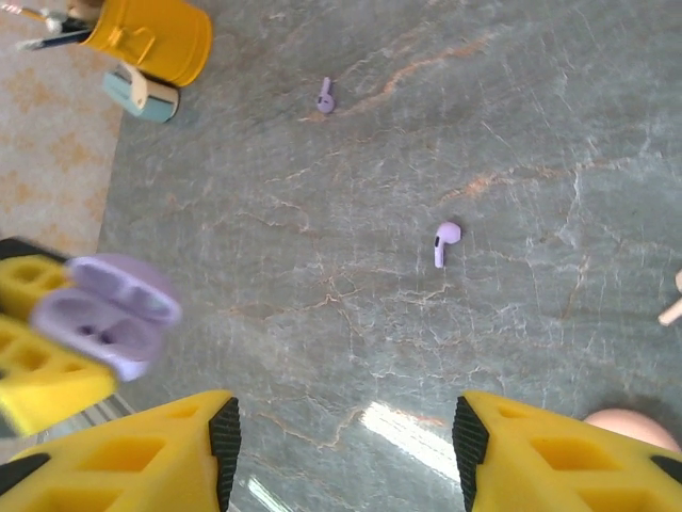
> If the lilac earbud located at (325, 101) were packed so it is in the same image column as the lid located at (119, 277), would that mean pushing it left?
yes
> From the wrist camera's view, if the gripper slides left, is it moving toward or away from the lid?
toward
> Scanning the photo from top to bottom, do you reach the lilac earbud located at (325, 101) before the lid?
yes
